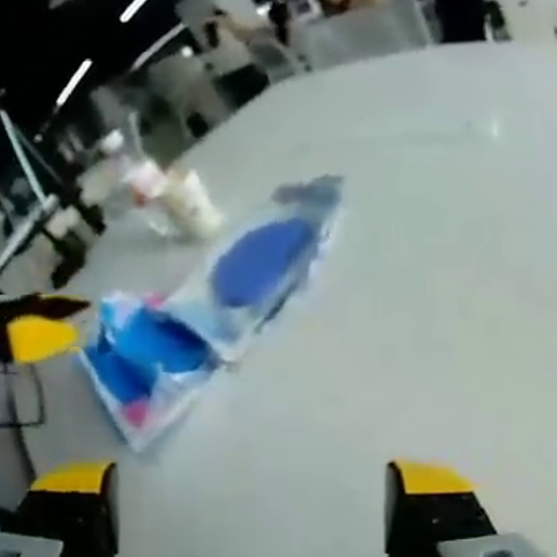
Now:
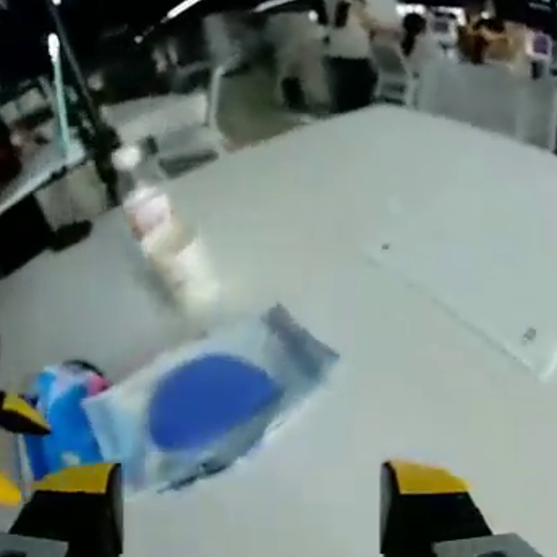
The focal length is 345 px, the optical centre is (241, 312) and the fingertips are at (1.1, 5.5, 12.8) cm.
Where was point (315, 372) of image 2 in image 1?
[332, 198]
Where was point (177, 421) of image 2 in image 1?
[244, 279]
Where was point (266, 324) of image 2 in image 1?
[277, 201]
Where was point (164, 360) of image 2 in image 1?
[208, 257]
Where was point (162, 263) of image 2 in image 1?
[174, 197]
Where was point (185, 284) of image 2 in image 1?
[198, 210]
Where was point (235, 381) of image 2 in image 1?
[276, 234]
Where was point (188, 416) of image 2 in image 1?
[252, 271]
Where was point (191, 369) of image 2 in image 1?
[238, 246]
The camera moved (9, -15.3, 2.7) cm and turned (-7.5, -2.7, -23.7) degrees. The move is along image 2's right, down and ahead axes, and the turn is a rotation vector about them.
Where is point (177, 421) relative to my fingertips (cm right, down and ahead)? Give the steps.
Same point in image 1: (244, 279)
Lens distortion: small
Without the rotation = (244, 279) rotated by (7.5, 2.7, 23.7) degrees = (283, 241)
Disparity in y = 241 - 421 = -180 px
Pixels from centre = 241 - 312 = -71 px
Depth = (focal length × move down - pixels from centre × move ahead) / disparity = (345 × (-15.3) - (-71) × 2.7) / (-180) = (-5278.5 - (-191.7)) / (-180) = -5086.8 / (-180) = 28.3 cm
Right of the camera ≈ -5.6 cm
Down from the camera ≈ 9.4 cm
Offset = (right, down, depth) - fingertips = (-5.6, 9.4, 28.3) - (1.1, 5.5, 12.8) = (-6.7, 3.9, 15.5) cm
Between the fingers? no
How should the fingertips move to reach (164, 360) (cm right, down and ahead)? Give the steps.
Same point in image 1: (208, 257)
Lens distortion: small
Without the rotation = (208, 257) rotated by (7.5, 2.7, 23.7) degrees = (258, 205)
Disparity in y = 205 - 360 = -155 px
Pixels from centre = 205 - 312 = -107 px
Depth = (focal length × move down - pixels from centre × move ahead) / disparity = (345 × (-15.3) - (-107) × 2.7) / (-155) = (-5278.5 - (-288.9)) / (-155) = -4989.6 / (-155) = 32.2 cm
Right of the camera ≈ -7.4 cm
Down from the camera ≈ 4.6 cm
Offset = (right, down, depth) - fingertips = (-7.4, 4.6, 32.2) - (1.1, 5.5, 12.8) = (-8.5, -0.9, 19.4) cm
Between the fingers? no
